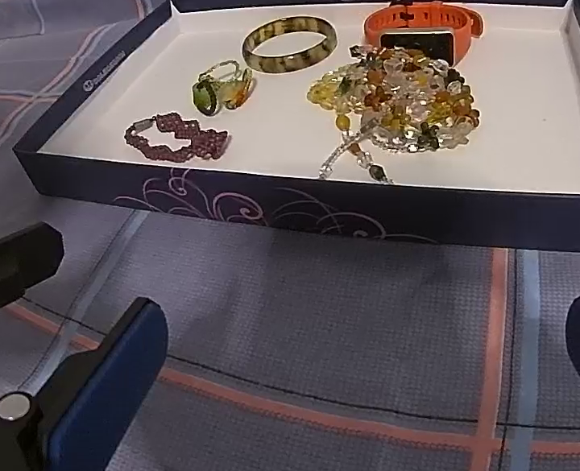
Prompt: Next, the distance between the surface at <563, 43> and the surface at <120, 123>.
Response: About 28.4 centimeters.

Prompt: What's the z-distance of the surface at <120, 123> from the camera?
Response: About 29.3 centimeters.

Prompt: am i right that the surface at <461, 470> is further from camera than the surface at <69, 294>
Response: No.

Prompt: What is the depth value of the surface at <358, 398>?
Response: About 15.4 centimeters.

